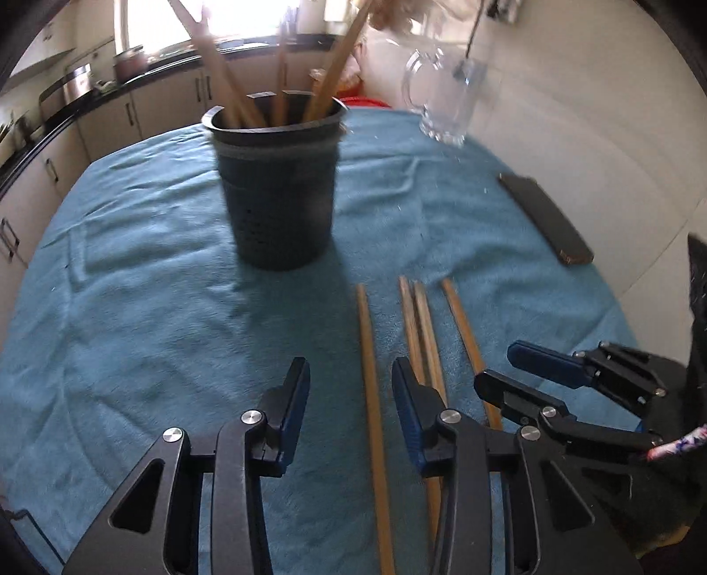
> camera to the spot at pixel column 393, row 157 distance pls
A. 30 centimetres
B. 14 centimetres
A
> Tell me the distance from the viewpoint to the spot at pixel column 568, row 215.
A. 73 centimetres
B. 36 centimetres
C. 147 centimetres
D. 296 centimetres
B
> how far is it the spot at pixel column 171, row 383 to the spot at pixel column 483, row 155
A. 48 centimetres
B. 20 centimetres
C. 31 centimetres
A
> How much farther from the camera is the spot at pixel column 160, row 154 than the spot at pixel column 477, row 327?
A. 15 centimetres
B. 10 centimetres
B
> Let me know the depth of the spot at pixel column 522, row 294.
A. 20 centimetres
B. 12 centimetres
A
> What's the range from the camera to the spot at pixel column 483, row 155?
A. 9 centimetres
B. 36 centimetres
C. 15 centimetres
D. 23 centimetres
B
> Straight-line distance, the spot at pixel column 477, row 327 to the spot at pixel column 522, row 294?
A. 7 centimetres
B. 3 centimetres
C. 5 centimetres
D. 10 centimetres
A
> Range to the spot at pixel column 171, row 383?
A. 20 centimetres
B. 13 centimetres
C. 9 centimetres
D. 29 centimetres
B
